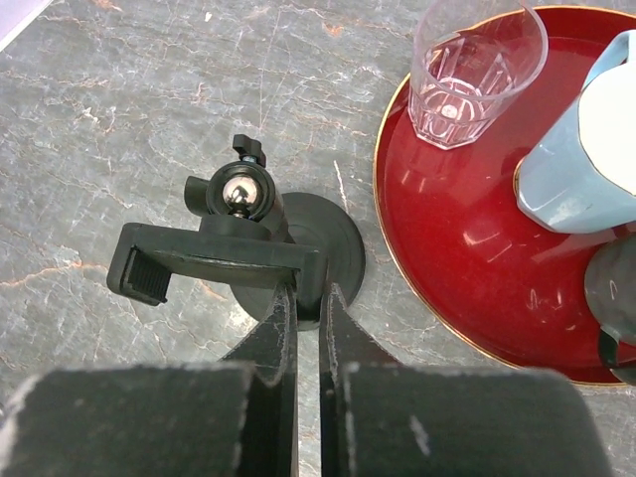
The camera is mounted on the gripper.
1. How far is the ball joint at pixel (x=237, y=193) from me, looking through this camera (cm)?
~14.7 centimetres
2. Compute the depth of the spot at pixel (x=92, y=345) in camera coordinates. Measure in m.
~0.319 metres
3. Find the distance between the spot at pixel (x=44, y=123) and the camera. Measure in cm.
~36.9 centimetres
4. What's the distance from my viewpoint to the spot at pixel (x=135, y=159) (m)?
~0.353 metres
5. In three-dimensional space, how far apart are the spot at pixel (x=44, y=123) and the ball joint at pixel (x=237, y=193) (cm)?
~33.5 centimetres
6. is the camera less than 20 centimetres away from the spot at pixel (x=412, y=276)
No
